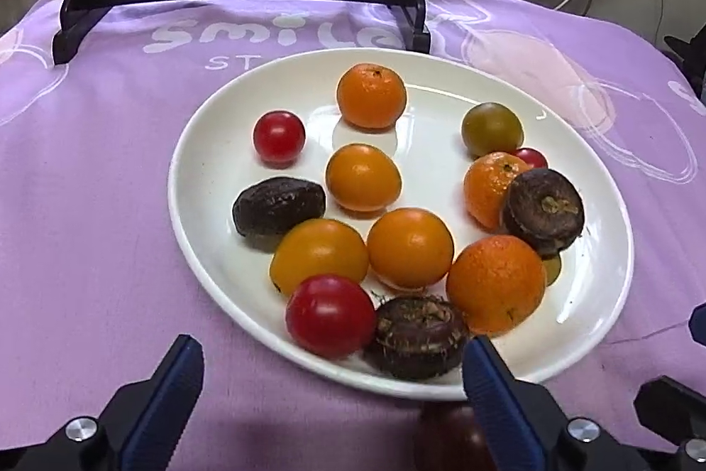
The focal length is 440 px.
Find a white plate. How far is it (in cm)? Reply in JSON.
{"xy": [217, 163], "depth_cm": 23.7}
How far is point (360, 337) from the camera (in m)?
0.15
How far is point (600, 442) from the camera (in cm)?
6.6
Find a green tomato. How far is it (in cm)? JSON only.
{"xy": [493, 128], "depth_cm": 25.1}
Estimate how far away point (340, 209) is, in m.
0.23
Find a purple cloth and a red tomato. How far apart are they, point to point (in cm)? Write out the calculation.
Purple cloth: pixel (8, 275), depth ~ 18.4 cm
Red tomato: pixel (331, 317), depth ~ 14.7 cm
Difference across the image ~ 17.1 cm
Depth difference = 18.4 - 14.7 = 3.7 cm
Distance = sqrt(difference across the image**2 + depth difference**2) = sqrt(17.1**2 + 3.7**2) = 17.5 cm
